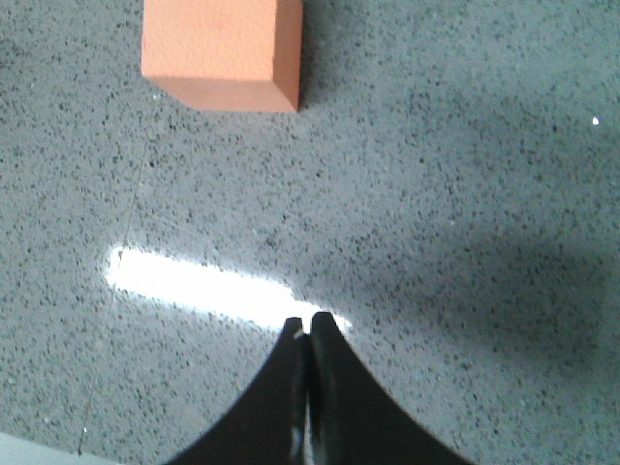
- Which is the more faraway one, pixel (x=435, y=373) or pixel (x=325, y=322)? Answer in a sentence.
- Between pixel (x=435, y=373) and pixel (x=325, y=322), the more distant from the lens is pixel (x=435, y=373).
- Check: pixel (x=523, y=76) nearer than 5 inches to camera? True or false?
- false
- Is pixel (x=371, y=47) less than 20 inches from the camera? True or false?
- true
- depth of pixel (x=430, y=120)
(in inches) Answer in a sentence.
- In this image, the depth of pixel (x=430, y=120) is roughly 10.0 inches.
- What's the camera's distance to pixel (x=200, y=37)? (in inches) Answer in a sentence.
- The estimated depth of pixel (x=200, y=37) from the camera is 8.3 inches.
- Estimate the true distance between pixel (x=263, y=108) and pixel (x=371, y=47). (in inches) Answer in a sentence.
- The Euclidean distance from pixel (x=263, y=108) to pixel (x=371, y=47) measures 2.7 inches.
